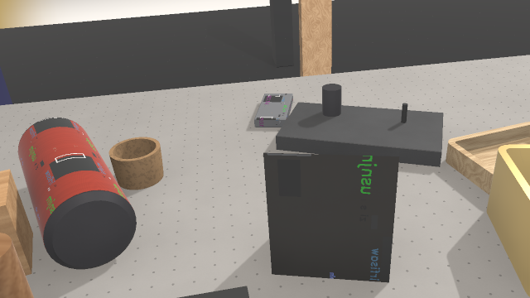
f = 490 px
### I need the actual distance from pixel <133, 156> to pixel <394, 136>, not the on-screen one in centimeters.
21

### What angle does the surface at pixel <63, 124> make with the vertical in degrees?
69

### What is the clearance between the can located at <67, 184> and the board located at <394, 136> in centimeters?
14

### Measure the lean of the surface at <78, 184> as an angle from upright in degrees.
89

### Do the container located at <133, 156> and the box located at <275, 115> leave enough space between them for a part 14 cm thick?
No

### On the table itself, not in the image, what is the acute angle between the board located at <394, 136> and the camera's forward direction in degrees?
70

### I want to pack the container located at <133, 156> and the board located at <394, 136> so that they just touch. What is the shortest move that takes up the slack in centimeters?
10

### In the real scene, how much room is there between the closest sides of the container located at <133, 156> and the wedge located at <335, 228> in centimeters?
11

